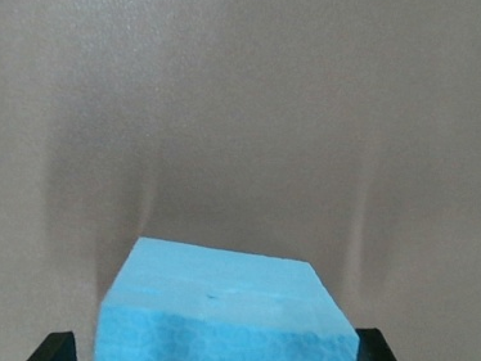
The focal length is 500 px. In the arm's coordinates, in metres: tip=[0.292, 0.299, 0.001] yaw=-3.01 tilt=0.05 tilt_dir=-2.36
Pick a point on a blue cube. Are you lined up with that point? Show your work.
Blue cube: pixel (216, 359)
Where the gripper would land: (215, 340)
Gap right in the picture ≈ 0.002 m
Gap up in the picture ≈ 0.022 m (as if seen from straight overhead; perspective puts the point's pixel below the landing spot)
Picture right, in the arm's axes = (cos(yaw), sin(yaw)) = (cos(-3.01), sin(-3.01)) = (-0.991, -0.131)
Picture up, in the arm's axes = (-sin(yaw), cos(yaw)) = (0.131, -0.991)
Move = gap right × picture right + gap up × picture up = 0.002 × (-0.991, -0.131) + 0.022 × (0.131, -0.991) = (0.001, -0.022) m
Goal = tip + move = (0.292, 0.299) + (0.001, -0.022) = (0.293, 0.277) m
Length of the move = √(0.001² + (-0.022)²) = 0.022 m
Lined up (within 0.02 m)? 0.022 ≥ 0.02, so no
